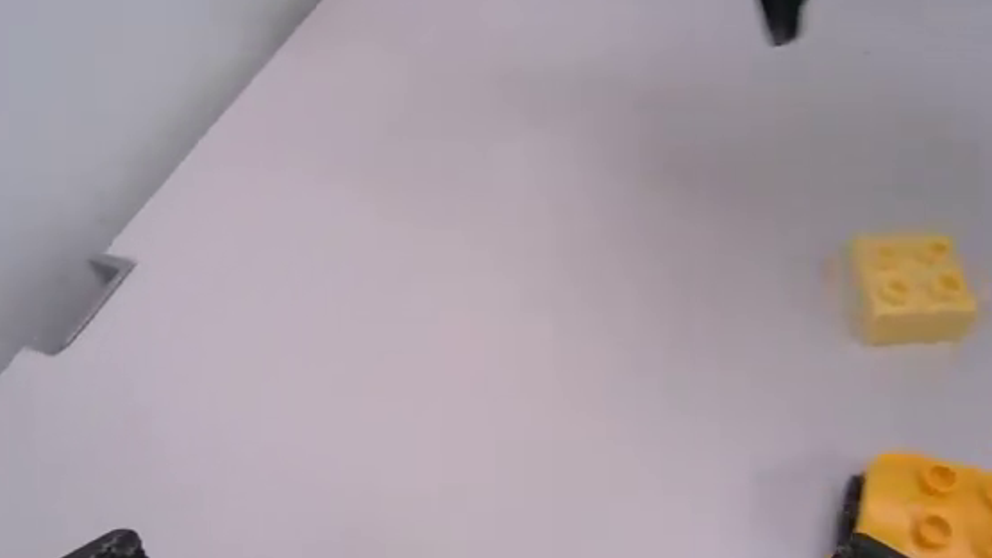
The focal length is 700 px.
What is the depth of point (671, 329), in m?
0.28
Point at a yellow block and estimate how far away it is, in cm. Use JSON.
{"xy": [914, 297], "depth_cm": 24.3}
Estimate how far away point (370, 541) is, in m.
0.26
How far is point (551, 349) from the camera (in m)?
0.29
